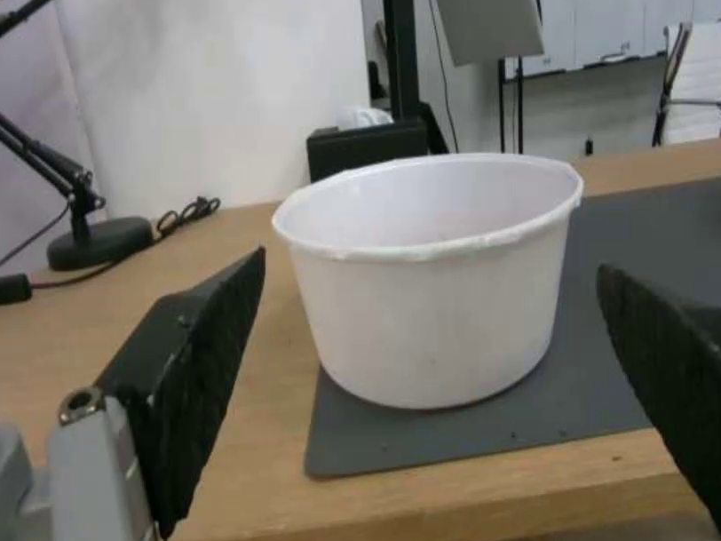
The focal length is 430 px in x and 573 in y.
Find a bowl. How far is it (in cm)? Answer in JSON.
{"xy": [432, 275], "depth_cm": 23.3}
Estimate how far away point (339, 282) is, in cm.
25.0
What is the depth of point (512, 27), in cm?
179.5
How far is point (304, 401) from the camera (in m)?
0.312
